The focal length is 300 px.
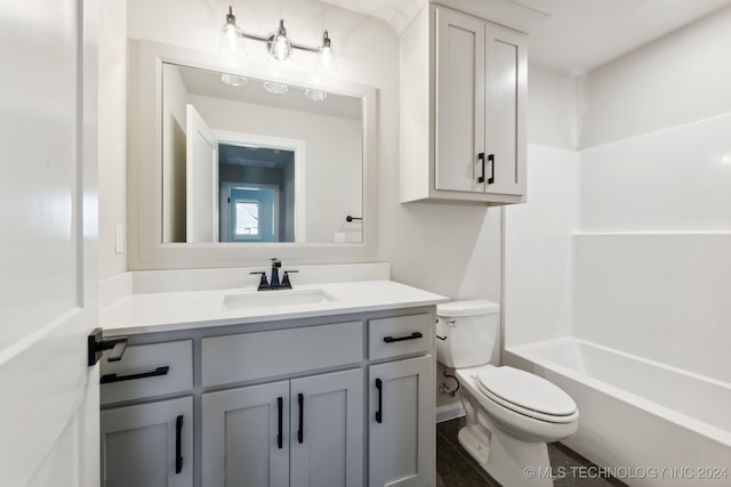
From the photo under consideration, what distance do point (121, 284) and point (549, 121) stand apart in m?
2.85

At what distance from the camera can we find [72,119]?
1.75 feet

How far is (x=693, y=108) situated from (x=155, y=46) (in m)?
2.94

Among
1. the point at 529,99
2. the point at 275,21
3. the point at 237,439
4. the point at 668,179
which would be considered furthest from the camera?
the point at 529,99

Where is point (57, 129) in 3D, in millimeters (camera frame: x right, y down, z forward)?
(-498, -185, 481)

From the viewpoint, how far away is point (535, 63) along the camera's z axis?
223 centimetres

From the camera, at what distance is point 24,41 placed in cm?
38

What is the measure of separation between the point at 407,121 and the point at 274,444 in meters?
1.64

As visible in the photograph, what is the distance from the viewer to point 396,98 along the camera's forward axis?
176 centimetres

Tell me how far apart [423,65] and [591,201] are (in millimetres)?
1723

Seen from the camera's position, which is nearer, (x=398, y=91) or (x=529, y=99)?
(x=398, y=91)

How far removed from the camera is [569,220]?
2.35 metres

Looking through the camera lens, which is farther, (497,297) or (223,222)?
(497,297)

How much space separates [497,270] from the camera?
81.6 inches

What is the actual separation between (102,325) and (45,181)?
1.98 ft

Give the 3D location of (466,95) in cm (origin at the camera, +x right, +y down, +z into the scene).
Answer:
(53, -78, 155)

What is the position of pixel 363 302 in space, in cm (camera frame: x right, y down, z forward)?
(-1, 24, 118)

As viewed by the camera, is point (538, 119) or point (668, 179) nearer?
point (668, 179)

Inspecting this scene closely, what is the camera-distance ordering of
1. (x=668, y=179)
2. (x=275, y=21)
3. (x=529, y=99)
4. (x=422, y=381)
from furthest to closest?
(x=529, y=99) → (x=668, y=179) → (x=275, y=21) → (x=422, y=381)

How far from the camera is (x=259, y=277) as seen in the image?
1.49 metres

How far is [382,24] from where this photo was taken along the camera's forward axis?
173 cm

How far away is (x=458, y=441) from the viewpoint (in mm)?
1736

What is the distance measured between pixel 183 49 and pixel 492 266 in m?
2.13
